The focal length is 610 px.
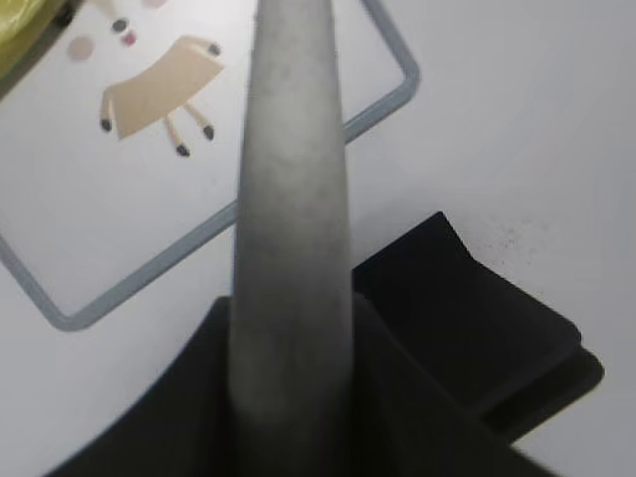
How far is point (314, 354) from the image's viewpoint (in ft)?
0.285

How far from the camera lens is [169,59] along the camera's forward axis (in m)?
0.289

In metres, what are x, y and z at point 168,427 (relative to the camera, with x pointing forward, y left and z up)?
(0.076, 0.018, -0.023)

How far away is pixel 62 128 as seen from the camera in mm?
294

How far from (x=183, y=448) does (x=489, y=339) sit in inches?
7.04

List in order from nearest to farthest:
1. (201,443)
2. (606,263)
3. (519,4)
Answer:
(201,443)
(519,4)
(606,263)

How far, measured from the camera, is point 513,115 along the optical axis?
303mm

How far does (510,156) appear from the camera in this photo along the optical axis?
30.7 cm

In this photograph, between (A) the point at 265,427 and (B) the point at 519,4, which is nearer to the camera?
(A) the point at 265,427

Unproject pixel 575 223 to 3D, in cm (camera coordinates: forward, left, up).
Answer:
(31.5, -13.0, 0.8)

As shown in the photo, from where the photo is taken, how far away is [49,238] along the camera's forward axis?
0.305m

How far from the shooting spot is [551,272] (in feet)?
1.052

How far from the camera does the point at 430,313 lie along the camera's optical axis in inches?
10.65

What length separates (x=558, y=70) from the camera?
0.299 meters

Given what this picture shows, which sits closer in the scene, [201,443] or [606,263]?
[201,443]

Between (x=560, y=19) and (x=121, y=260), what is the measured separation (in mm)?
245

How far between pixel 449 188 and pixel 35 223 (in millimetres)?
209

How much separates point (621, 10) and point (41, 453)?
372mm

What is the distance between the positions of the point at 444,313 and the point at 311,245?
187mm

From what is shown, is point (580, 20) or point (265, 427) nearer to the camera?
point (265, 427)

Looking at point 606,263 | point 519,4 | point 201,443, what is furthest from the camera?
point 606,263

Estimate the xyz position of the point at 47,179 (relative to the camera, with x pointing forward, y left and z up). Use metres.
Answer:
(0.299, 0.134, 0.029)

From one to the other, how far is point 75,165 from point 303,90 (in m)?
0.238
